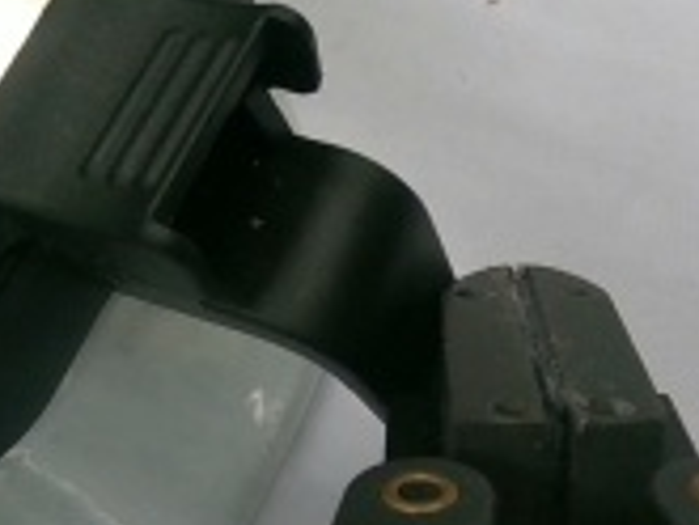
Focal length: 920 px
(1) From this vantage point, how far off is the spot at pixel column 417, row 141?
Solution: About 6.8 inches from the camera.
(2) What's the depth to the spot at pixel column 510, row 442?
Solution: Depth: 2.9 inches.
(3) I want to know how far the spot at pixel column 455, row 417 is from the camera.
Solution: Roughly 3.0 inches.
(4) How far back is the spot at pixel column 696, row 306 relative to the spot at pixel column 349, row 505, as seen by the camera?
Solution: Estimated 3.1 inches.
